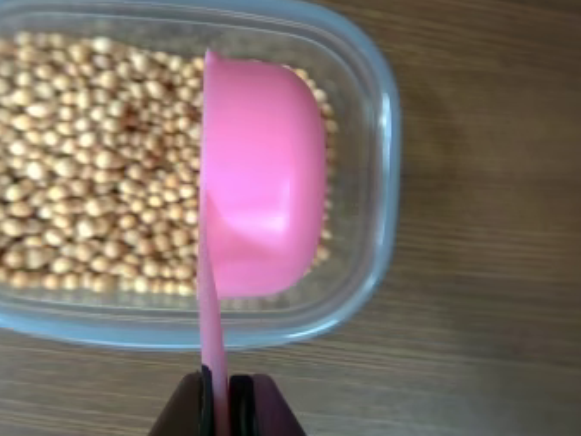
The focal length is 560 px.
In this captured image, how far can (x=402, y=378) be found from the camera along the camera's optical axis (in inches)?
10.83

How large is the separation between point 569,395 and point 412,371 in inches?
3.22

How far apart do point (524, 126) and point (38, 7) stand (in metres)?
0.23

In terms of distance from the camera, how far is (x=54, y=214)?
7.45 inches

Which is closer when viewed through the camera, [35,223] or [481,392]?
[35,223]

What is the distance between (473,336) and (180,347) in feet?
0.52

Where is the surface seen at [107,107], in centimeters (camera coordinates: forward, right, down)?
(19.7, -6.7, -4.0)

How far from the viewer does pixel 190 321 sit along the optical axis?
7.35 inches

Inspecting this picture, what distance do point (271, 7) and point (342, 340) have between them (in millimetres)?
156

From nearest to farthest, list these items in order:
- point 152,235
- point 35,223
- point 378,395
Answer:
point 35,223, point 152,235, point 378,395

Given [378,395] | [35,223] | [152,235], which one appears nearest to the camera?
[35,223]

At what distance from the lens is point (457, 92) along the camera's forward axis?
0.904 feet

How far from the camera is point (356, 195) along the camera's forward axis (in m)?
0.21

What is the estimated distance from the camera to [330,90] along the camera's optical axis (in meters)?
0.22

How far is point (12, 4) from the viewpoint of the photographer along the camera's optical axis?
16.8cm

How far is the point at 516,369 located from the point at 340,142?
15.0cm

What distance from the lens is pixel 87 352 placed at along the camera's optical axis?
0.24 metres

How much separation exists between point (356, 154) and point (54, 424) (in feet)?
0.58

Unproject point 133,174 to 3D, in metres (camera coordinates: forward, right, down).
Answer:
(0.203, -0.059, -0.016)

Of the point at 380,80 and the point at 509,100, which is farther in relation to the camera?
the point at 509,100

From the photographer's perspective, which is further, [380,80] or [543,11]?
[543,11]

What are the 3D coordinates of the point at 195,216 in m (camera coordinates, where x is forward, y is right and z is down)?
(0.212, -0.037, -0.001)

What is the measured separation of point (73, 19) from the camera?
0.18m
